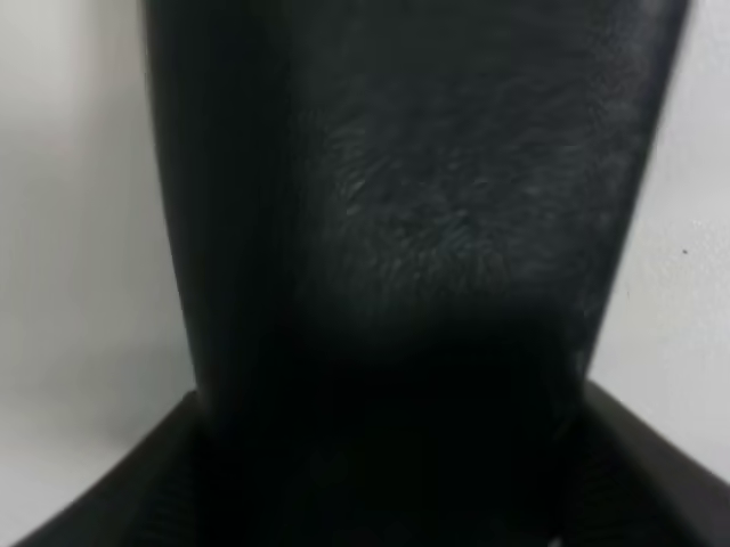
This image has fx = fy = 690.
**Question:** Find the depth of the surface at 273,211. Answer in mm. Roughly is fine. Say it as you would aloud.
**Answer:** eighty-six millimetres

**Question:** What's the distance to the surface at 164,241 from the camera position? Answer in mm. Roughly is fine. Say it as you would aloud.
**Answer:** one hundred twenty-three millimetres

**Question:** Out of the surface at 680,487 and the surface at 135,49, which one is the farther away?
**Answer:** the surface at 135,49

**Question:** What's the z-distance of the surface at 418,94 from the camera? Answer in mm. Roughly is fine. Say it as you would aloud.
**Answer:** eighty-three millimetres

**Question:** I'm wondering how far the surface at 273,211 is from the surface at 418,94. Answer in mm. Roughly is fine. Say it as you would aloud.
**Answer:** twenty-three millimetres

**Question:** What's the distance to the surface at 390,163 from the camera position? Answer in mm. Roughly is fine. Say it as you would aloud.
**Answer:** eighty-six millimetres

